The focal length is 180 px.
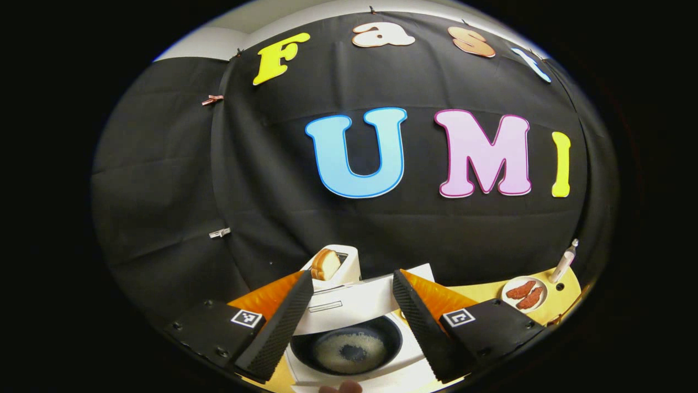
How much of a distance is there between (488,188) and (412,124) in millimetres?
318

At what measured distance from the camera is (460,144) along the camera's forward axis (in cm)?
41.4

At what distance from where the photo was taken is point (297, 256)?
658 mm

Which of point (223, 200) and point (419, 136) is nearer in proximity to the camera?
point (419, 136)

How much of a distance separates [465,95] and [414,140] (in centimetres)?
25.7

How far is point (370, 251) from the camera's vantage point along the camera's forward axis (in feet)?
1.857

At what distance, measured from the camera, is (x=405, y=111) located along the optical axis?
0.438m

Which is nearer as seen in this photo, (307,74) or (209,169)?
(307,74)

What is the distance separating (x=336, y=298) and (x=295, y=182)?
50.9cm

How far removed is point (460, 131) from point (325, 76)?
478mm

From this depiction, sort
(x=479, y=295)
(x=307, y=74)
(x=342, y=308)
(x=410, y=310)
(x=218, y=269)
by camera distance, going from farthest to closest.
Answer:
(x=218, y=269), (x=307, y=74), (x=479, y=295), (x=342, y=308), (x=410, y=310)

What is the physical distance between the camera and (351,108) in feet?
1.567

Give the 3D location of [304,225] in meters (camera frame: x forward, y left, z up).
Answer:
(0.612, 0.160, -0.117)

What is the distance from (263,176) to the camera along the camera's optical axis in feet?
2.013

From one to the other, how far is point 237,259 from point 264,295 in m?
0.802

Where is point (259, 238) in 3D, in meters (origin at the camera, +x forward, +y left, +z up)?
(0.688, 0.394, -0.208)

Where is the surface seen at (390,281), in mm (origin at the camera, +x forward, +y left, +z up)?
(147, -39, -92)

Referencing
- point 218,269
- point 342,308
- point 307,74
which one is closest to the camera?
point 342,308

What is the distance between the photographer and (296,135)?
54.4cm

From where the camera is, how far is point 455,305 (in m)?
0.073

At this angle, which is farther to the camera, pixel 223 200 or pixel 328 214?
pixel 223 200

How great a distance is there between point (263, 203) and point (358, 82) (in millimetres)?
606

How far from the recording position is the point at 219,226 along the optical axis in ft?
2.093
